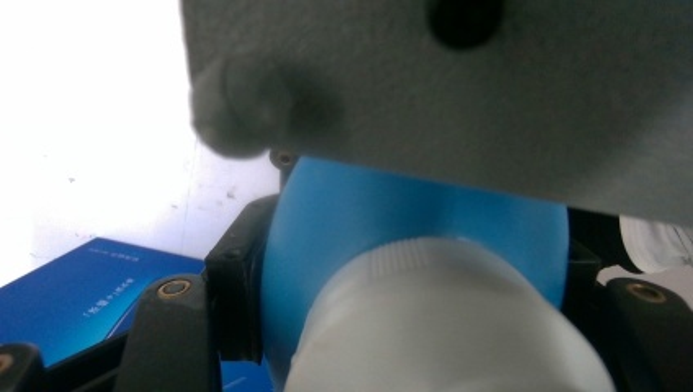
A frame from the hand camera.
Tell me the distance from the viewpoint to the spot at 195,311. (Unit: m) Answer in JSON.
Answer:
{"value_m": 0.076}
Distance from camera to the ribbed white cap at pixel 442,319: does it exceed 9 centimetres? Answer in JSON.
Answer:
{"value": false}
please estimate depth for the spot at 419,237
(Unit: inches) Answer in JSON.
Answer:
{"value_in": 3.0}
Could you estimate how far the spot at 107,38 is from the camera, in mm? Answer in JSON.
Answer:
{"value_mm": 308}
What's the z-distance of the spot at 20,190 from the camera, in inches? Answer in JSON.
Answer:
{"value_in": 13.8}
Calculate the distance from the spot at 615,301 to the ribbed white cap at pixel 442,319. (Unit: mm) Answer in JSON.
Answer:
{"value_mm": 49}
